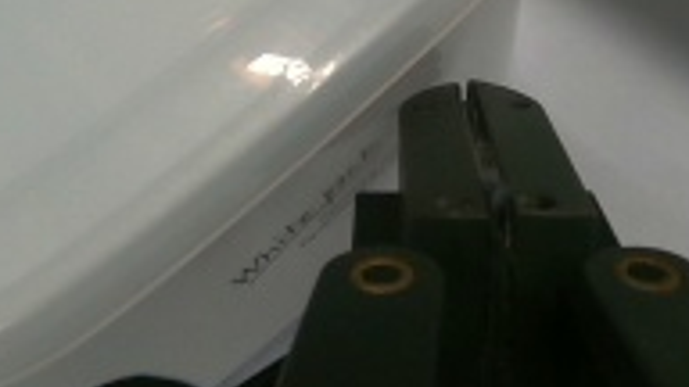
<question>Depth estimate for the surface at <622, 37>, please.</question>
<answer>Roughly 148 mm.</answer>
<question>If you stretched a string from the surface at <514, 69> straight to the surface at <669, 41>, how long would it be?</question>
<answer>Roughly 31 mm.</answer>
<question>Need depth of the surface at <479, 263> from the camera.</question>
<answer>Roughly 78 mm.</answer>
<question>Depth reading at the surface at <669, 41>?</question>
<answer>Roughly 146 mm.</answer>
<question>For the surface at <475, 259> and the surface at <683, 116>, which is farther from the camera?</question>
<answer>The surface at <683, 116>.</answer>
<question>Is the distance from the camera to the surface at <514, 69> greater than the distance to the surface at <349, 274>?</question>
<answer>Yes.</answer>
<question>In the actual world, the surface at <475, 259> is how far from the surface at <622, 37>?</question>
<answer>Roughly 89 mm.</answer>
